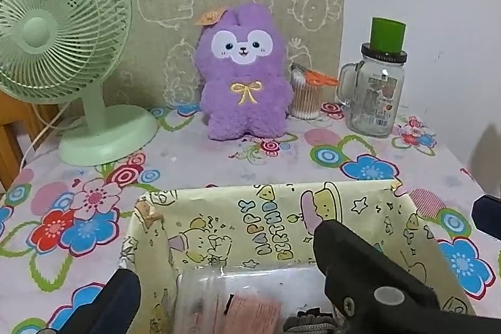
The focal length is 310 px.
[request] If someone pokes the left side of the purple plush from the camera's perspective, does it slide farther or closer with respect to the green desk fan?
[reply] farther
[request] After a left-right flip of the image, is the purple plush to the right or left of the green desk fan?
[reply] left
